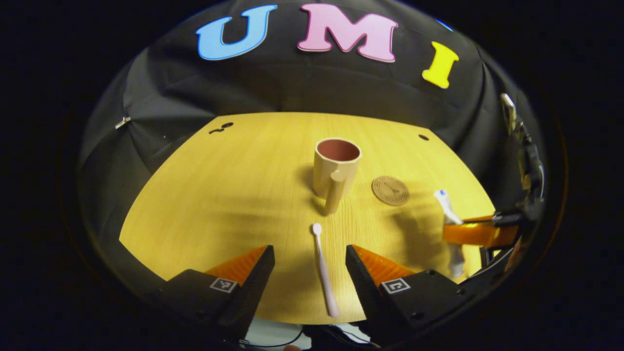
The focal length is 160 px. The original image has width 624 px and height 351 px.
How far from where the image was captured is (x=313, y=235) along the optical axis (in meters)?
0.23

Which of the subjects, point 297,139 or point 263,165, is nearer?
point 263,165

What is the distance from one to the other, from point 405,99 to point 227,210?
2.459 feet

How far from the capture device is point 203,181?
0.31 m

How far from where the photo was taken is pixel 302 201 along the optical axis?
0.28 metres

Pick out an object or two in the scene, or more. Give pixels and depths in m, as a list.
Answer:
- pale pink toothbrush (323, 271): 0.183 m
- round cork coaster (390, 189): 0.311 m
- yellow wooden desktop (234, 194): 0.289 m
- beige cup (336, 168): 0.222 m

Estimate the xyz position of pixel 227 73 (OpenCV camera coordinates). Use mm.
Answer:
(-344, -498, 424)

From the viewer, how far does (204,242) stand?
205 mm

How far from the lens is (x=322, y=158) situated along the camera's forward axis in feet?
0.73

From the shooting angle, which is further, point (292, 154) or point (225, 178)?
point (292, 154)

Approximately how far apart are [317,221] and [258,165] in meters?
0.21

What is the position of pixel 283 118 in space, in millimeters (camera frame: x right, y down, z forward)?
(-110, -281, 578)

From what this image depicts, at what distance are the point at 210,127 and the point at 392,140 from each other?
2.428ft

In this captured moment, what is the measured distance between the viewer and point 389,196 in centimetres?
29.6

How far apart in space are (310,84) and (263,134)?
0.29 metres

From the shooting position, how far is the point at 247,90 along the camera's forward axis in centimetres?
51.6

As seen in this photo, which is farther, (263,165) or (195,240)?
(263,165)

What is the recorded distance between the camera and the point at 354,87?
0.49 metres
